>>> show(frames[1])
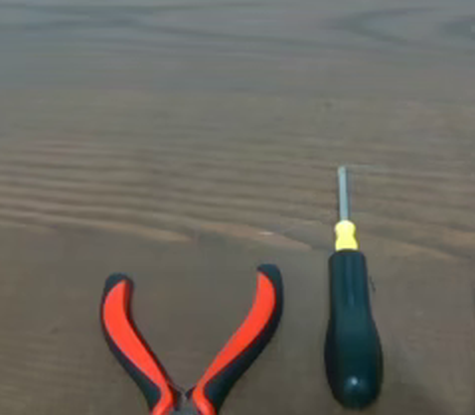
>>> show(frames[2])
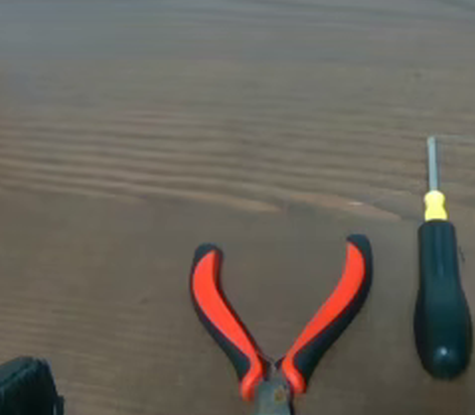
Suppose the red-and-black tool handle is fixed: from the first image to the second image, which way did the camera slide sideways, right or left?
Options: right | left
left
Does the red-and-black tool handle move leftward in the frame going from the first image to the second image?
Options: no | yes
no
